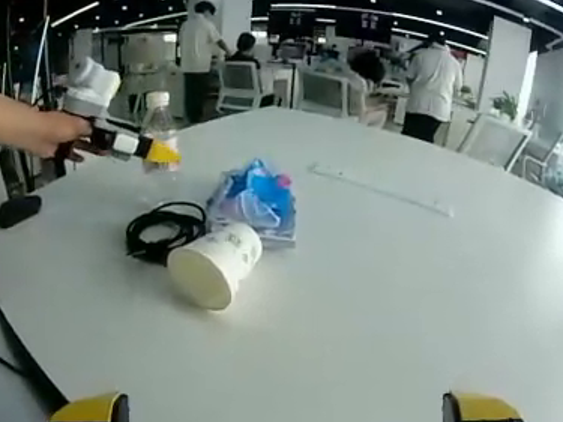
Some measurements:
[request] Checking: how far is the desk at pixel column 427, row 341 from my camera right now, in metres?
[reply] 0.275 m.
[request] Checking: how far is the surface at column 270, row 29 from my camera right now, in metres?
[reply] 3.380 m.
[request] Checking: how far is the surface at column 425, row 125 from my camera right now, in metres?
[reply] 2.542 m.
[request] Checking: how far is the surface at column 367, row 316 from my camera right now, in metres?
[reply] 0.304 m.
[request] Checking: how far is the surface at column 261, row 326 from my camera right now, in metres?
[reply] 0.284 m.
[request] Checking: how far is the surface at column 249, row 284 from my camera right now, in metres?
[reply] 0.336 m.
